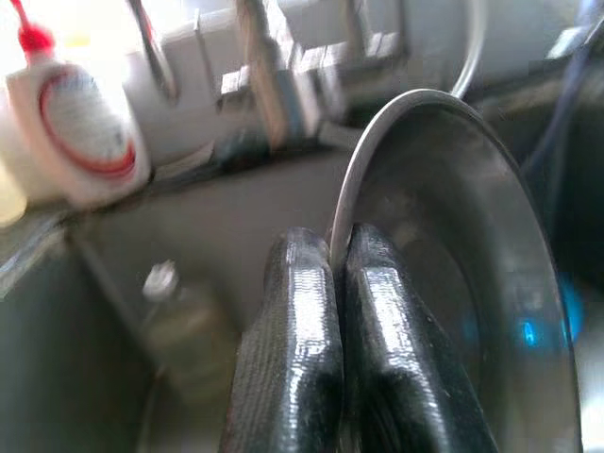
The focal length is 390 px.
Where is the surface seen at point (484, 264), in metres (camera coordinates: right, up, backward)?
(0.077, -0.018, -0.162)

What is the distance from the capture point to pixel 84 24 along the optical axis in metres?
0.379

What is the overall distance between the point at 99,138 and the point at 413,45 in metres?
0.314

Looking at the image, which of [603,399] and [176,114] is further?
[176,114]

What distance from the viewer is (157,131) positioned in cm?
40.3

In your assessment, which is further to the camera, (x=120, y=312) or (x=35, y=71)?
(x=120, y=312)

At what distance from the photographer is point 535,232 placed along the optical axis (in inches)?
6.29

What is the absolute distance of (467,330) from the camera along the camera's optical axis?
15.5 centimetres

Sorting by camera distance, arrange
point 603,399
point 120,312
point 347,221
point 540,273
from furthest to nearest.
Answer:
point 120,312 → point 603,399 → point 540,273 → point 347,221

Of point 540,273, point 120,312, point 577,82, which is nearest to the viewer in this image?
point 540,273

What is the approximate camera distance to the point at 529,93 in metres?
0.372

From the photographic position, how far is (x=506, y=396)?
0.151 meters

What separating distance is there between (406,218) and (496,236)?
0.173 feet

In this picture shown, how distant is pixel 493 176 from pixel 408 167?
0.045 m

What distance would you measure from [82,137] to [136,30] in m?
0.118

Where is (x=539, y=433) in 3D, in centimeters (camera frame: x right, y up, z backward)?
(9.0, -8.1, -14.3)

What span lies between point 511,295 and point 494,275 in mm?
11

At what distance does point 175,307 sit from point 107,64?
24.5 centimetres

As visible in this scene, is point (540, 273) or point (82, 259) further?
point (82, 259)

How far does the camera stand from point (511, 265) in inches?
6.43

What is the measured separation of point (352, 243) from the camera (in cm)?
7.9

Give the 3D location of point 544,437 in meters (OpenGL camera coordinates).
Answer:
(0.091, -0.082, -0.142)

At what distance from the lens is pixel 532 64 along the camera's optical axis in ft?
1.319
